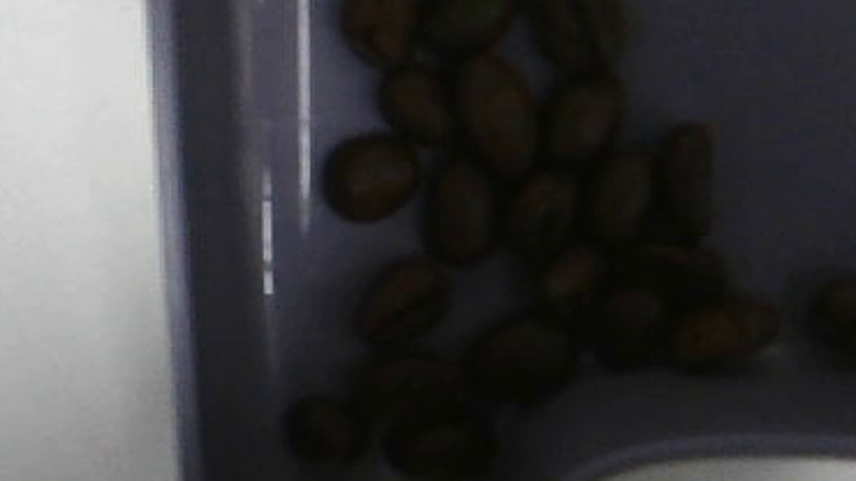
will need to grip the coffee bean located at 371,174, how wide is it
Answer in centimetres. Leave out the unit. 1.0
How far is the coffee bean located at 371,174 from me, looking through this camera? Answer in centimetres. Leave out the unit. 12.4
